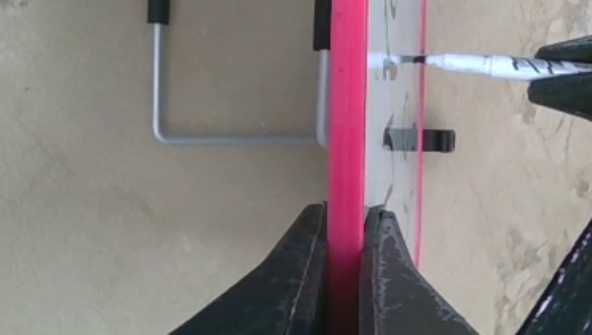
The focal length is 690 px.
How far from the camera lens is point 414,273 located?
10.7cm

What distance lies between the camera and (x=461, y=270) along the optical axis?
1.442 feet

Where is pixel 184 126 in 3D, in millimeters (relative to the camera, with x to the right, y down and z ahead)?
(-54, -21, 348)

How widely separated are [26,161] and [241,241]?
11.1 cm

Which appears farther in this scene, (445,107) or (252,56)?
(445,107)

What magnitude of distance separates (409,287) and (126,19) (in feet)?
0.86

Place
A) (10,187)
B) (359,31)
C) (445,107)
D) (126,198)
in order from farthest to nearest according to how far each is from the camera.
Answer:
(445,107)
(126,198)
(10,187)
(359,31)

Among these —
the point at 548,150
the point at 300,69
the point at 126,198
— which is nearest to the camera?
the point at 126,198

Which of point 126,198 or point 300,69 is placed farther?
point 300,69

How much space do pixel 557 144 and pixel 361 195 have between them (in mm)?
391

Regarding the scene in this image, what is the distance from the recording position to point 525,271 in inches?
18.34

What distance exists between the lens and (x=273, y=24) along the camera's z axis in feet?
1.18

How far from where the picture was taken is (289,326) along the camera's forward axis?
0.289 feet

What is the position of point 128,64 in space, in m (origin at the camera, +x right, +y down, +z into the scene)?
(-0.078, -0.049, 0.333)

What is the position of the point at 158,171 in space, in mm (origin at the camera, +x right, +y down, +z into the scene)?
(-65, 1, 346)

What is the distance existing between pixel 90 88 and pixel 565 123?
31.7cm

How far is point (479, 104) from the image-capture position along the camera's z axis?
430 millimetres

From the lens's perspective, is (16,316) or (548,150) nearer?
(16,316)

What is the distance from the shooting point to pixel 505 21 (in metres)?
0.43

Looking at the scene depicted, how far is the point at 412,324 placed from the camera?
8.8 cm

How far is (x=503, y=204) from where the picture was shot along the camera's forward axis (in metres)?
0.45

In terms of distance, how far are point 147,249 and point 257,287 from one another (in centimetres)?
25.6

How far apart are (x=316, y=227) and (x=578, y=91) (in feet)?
0.58
